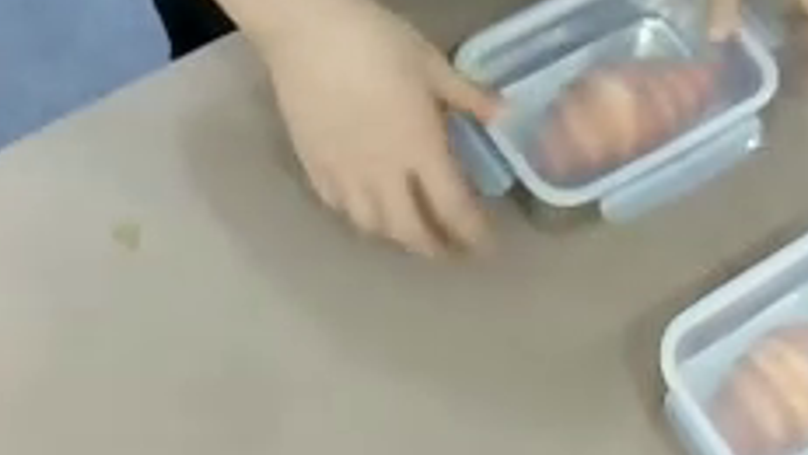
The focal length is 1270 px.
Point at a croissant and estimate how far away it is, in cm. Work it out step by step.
Pixel: (620, 110)
Endpoints: (602, 71), (642, 152)
Size in pixels = √((642 - 602)² + (152 - 71)²) = 90 px
Real size ≈ 5.8 cm
Distance from the camera = focal length × real size / size in pixels = 1270 × 5.8 / 90 = 81.8 cm
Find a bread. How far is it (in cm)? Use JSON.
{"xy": [806, 372], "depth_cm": 72.2}
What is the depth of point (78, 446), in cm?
74.6
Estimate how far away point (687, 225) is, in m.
0.808
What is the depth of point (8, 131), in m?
1.834
